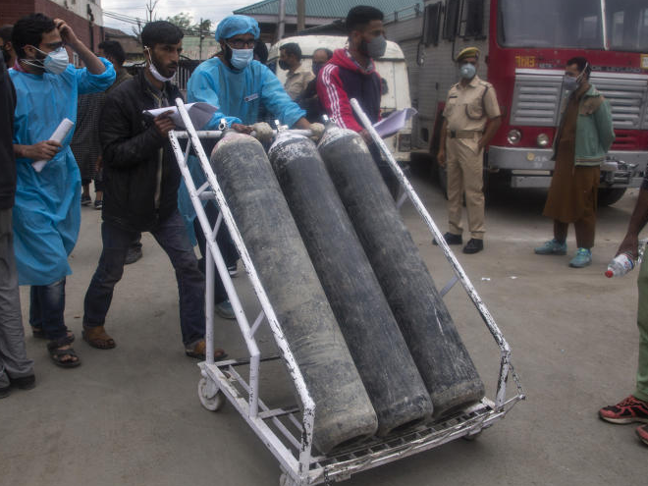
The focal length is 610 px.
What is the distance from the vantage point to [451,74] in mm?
8984

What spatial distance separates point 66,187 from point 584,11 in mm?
6735

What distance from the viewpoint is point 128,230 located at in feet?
12.0

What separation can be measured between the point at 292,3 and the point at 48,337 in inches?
1048

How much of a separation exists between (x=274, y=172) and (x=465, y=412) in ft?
4.70

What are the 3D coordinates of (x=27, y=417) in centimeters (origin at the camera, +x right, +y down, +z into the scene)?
(-153, 90, 311)

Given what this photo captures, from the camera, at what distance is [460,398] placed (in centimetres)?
269

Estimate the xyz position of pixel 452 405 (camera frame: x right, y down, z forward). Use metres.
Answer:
(0.55, 0.70, 2.70)

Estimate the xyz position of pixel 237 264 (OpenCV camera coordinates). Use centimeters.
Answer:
(-80, 20, 557)

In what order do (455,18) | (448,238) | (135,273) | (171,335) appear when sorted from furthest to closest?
1. (455,18)
2. (448,238)
3. (135,273)
4. (171,335)

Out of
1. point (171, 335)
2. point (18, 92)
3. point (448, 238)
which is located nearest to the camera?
point (18, 92)

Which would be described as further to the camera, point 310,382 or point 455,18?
point 455,18

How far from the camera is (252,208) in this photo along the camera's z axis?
2.73 meters

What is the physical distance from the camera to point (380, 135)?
3.42 m

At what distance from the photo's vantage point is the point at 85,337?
4013 mm

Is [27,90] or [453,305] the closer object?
[27,90]

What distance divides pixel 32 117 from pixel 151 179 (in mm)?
744

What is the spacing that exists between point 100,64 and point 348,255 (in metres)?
2.19

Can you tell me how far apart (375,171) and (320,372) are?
3.68 ft

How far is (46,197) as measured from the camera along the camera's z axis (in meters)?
3.48

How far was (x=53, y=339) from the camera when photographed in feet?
12.3

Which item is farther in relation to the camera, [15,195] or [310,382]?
[15,195]

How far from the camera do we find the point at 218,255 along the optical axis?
2799 millimetres
